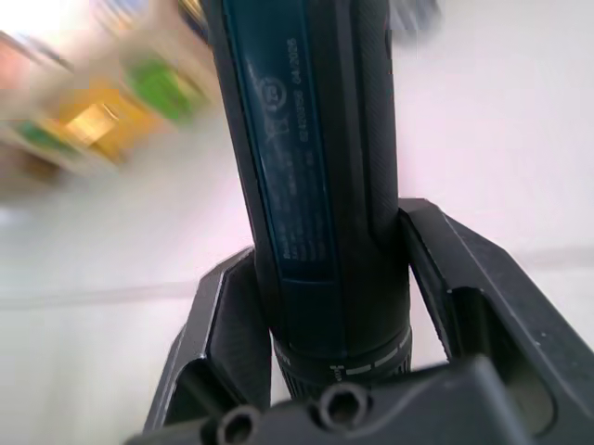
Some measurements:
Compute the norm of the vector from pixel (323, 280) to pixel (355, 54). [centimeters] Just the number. 4.2
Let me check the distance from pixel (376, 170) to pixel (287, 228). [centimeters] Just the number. 2.0
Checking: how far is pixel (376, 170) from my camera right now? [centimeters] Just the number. 6.8
